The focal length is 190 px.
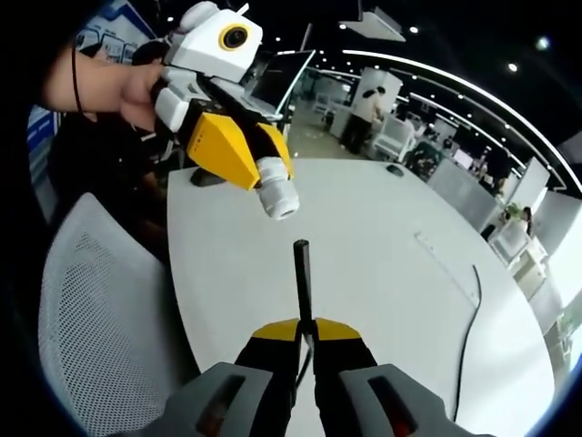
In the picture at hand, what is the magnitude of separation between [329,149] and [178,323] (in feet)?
11.049

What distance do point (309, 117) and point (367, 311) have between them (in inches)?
189.20

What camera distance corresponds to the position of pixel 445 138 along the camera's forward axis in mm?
2614

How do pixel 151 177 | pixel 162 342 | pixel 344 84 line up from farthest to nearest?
pixel 344 84, pixel 151 177, pixel 162 342

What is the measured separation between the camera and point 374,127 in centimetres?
289.1

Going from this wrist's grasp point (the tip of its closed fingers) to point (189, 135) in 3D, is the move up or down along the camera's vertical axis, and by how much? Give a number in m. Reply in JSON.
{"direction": "up", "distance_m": 0.113}

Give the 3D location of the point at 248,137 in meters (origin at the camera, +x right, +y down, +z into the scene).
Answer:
(-0.034, -0.060, 0.116)

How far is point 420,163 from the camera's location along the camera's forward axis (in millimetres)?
2246

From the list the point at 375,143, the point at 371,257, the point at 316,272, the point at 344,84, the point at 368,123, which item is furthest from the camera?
the point at 344,84

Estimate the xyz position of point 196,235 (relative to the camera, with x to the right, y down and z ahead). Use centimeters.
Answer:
(-18.8, 1.6, 31.6)

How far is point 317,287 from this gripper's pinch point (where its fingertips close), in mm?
183

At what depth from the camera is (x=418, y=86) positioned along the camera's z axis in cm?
327.2

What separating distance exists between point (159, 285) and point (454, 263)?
0.728 meters

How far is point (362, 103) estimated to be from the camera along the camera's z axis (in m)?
2.802

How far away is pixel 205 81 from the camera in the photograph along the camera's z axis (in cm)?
11.6

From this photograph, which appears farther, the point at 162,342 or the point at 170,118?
the point at 162,342

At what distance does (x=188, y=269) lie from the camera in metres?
0.265

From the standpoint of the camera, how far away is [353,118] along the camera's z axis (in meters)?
3.086

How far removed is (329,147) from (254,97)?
2.891 m

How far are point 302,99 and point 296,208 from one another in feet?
17.906

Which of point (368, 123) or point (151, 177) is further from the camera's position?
point (368, 123)

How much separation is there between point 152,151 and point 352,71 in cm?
532.9

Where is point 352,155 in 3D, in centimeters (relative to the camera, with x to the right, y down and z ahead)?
(95.4, -129.5, 325.0)

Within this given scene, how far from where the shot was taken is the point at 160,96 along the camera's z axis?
3.10 inches

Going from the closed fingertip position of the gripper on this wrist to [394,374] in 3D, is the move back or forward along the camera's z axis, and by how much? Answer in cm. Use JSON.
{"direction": "back", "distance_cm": 8.0}

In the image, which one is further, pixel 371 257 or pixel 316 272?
pixel 371 257

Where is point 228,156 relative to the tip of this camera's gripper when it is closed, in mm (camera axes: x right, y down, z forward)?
(-39, -97, -39)
